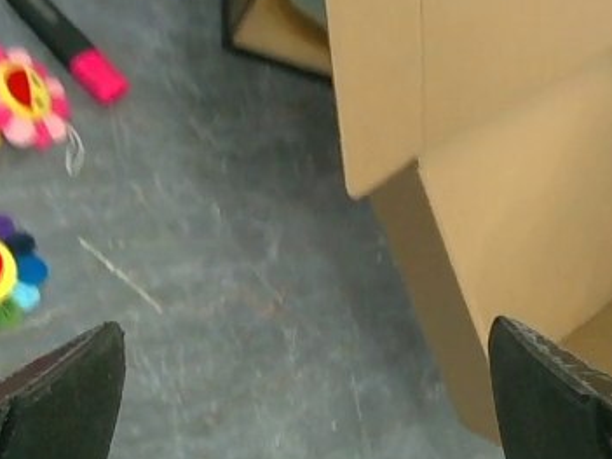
Operator: To put the box located at (553, 119) at the image centre by turning the camera, should the camera turn left or right?
Robot: right
Operator: To slide the box located at (553, 119) away from the centre of the photo, which side of it should I push, right or left?
Robot: left
